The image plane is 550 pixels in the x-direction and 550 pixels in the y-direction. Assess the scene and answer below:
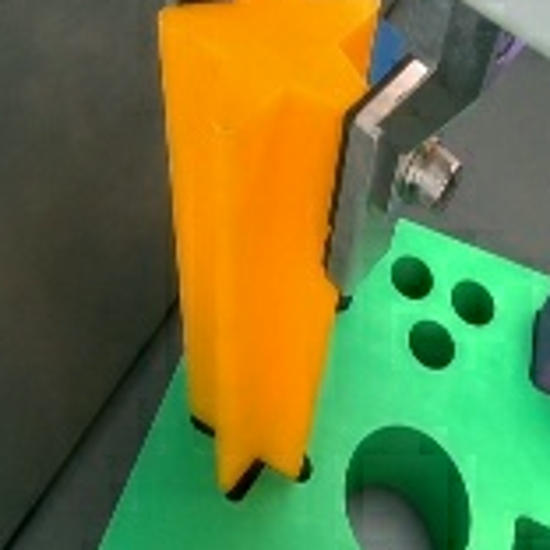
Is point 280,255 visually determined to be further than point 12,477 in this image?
No

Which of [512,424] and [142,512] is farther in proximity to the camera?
[512,424]

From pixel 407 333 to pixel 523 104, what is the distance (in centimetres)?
24.7

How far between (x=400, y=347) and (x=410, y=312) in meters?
0.018

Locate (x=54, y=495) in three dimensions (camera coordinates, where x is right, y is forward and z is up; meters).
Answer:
(-0.114, 0.277, -0.086)

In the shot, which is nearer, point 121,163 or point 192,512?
point 192,512

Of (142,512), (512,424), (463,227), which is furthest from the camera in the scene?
(463,227)

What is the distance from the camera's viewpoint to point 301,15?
13.6cm

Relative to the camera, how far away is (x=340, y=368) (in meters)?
0.266

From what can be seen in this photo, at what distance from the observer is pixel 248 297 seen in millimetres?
158

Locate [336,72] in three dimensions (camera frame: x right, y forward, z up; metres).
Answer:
(0.014, 0.126, 0.034)

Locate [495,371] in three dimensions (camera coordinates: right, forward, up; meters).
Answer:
(0.104, 0.268, -0.035)

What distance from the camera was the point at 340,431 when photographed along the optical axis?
25.0 centimetres

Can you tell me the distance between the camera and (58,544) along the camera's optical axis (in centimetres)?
26.6

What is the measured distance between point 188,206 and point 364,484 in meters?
0.173

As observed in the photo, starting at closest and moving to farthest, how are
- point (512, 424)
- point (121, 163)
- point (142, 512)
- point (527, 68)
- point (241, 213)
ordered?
point (241, 213), point (142, 512), point (512, 424), point (121, 163), point (527, 68)

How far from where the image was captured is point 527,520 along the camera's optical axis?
0.236 m

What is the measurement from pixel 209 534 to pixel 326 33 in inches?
6.26

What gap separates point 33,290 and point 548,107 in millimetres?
394

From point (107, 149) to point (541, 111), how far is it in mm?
335

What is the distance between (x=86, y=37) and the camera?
29.7 centimetres

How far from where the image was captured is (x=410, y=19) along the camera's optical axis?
495mm

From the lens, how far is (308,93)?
0.398 ft
